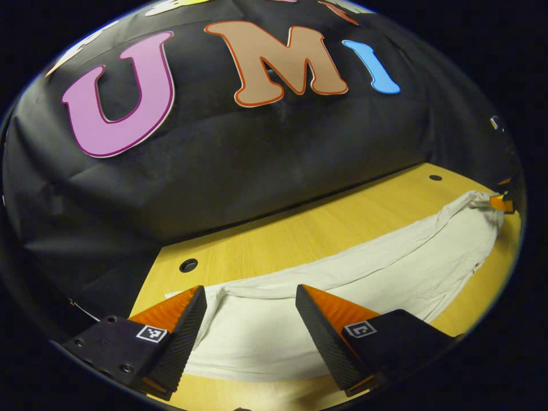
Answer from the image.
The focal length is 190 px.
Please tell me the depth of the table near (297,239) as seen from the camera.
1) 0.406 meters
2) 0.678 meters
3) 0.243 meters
1
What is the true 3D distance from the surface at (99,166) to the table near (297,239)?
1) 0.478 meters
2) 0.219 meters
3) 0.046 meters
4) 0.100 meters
1
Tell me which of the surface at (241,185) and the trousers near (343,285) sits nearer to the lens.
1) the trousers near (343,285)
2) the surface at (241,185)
1
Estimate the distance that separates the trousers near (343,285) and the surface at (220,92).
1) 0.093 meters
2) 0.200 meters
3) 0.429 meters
3
